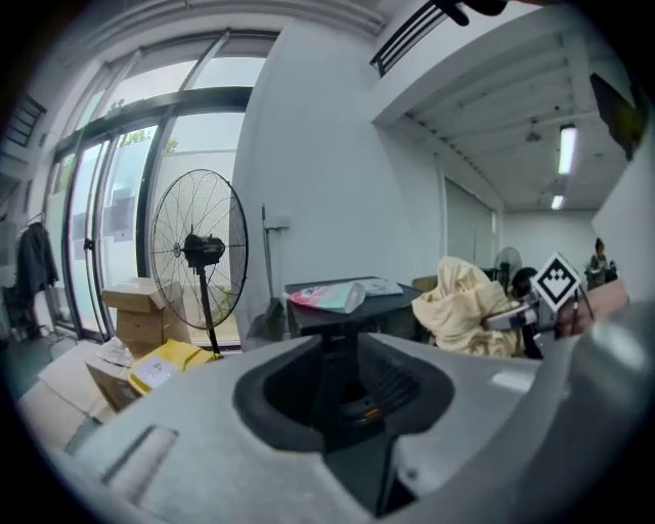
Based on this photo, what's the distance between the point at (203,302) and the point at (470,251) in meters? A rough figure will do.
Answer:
Around 3.6 metres
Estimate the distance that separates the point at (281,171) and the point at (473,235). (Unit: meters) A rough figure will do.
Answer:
Around 3.3 metres
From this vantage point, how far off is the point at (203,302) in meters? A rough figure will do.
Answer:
Around 0.7 metres
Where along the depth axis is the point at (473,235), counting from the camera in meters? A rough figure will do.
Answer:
Around 2.3 metres
